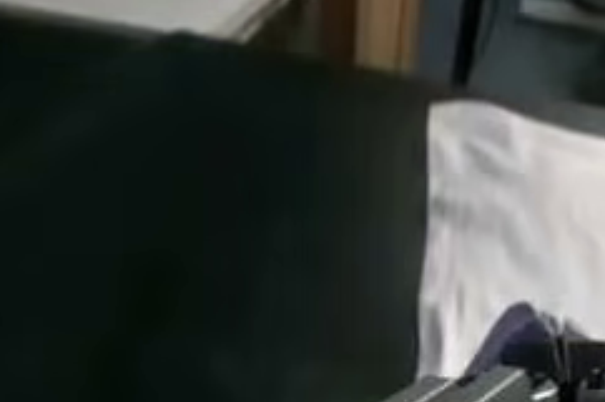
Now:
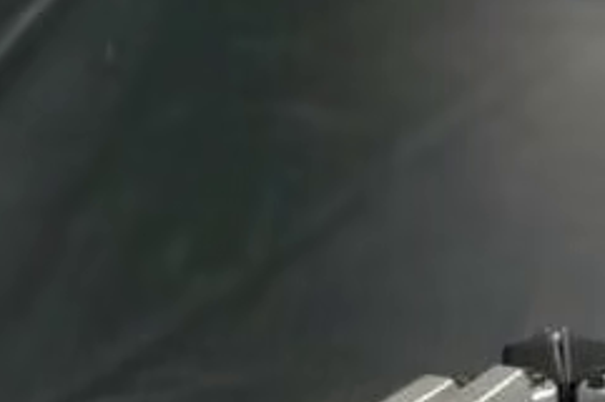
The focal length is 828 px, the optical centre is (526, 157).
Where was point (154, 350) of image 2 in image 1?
[161, 193]
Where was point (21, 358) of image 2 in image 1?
[89, 186]
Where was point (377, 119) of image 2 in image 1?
[304, 131]
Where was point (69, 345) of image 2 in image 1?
[115, 185]
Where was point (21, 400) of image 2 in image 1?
[88, 199]
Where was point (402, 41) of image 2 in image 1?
[328, 104]
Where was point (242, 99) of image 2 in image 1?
[227, 113]
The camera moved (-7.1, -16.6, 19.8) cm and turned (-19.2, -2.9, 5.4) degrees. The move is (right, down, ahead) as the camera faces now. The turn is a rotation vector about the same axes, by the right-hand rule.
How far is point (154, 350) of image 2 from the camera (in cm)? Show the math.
Same point in image 1: (161, 193)
Lens distortion: small
Without the rotation = (161, 193) rotated by (19.2, 2.9, -5.4) degrees = (190, -55)
Disparity in y = -55 − 350 = -405 px
Pixels from centre = -55 − 157 = -212 px
Depth = (focal length × move down − pixels from centre × move ahead) ÷ disparity = (828 × (-16.6) − (-212) × 19.8) ÷ (-405) = (-13744.8 − (-4197.6)) ÷ (-405) = -9547.2 ÷ (-405) = 23.6 cm
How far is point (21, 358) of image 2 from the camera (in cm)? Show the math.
Same point in image 1: (89, 186)
Lens distortion: small
Without the rotation = (89, 186) rotated by (19.2, 2.9, -5.4) degrees = (118, -55)
Disparity in y = -55 − 358 = -413 px
Pixels from centre = -55 − 157 = -212 px
Depth = (focal length × move down − pixels from centre × move ahead) ÷ disparity = (828 × (-16.6) − (-212) × 19.8) ÷ (-413) = (-13744.8 − (-4197.6)) ÷ (-413) = -9547.2 ÷ (-413) = 23.1 cm
